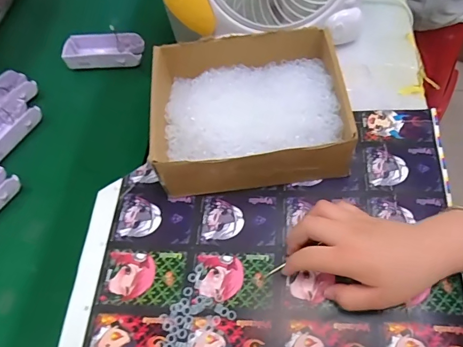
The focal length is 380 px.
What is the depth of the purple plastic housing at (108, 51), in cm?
55.8
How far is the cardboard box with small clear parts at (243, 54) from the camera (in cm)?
44.7
